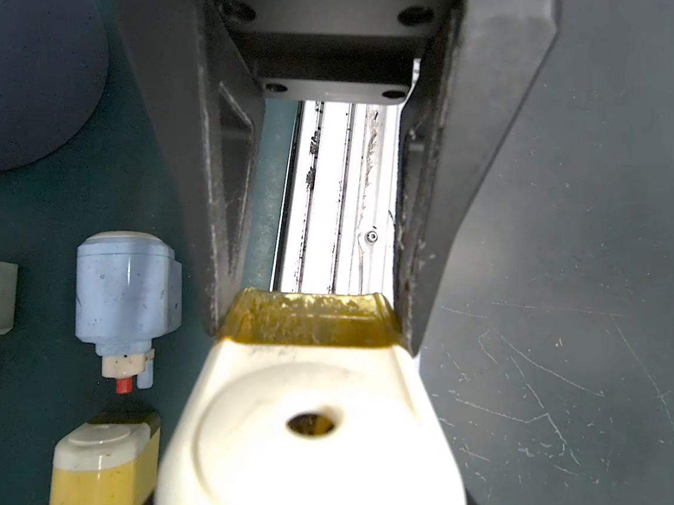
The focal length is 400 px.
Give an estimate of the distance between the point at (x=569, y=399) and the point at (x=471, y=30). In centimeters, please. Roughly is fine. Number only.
38

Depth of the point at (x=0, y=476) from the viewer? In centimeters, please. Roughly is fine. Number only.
27

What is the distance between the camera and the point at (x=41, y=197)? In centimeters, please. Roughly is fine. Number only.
30

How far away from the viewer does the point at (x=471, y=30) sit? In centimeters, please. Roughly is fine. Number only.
8

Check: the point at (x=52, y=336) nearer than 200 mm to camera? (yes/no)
no

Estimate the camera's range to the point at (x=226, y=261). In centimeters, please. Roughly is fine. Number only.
10

